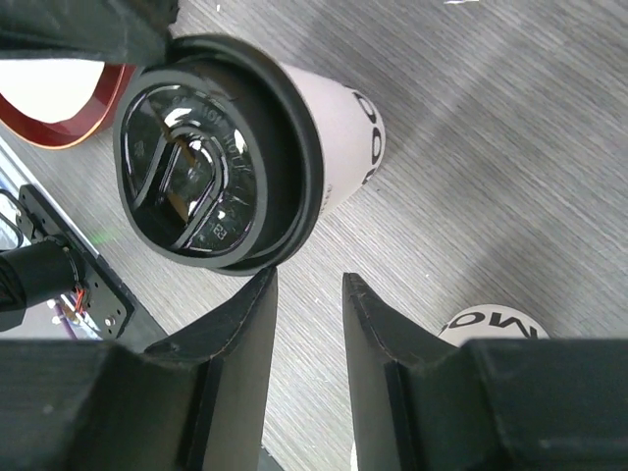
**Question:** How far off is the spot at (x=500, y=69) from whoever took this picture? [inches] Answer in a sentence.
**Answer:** The spot at (x=500, y=69) has a depth from the camera of 7.2 inches.

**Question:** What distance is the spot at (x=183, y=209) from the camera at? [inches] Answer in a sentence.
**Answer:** The image puts the spot at (x=183, y=209) at a depth of 5.5 inches.

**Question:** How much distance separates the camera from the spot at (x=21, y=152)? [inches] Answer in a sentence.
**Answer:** Judging by eye, the spot at (x=21, y=152) is 17.0 inches from the camera.

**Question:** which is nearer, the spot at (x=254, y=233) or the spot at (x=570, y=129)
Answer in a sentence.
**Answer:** Of the spot at (x=254, y=233) and the spot at (x=570, y=129), the one in front from the camera's view is the spot at (x=254, y=233).

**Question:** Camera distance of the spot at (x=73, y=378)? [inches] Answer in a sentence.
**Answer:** In camera coordinates, the spot at (x=73, y=378) has a depth of 1.3 inches.

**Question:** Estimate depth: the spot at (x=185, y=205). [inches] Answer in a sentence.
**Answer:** The estimated depth of the spot at (x=185, y=205) from the camera is 5.5 inches.

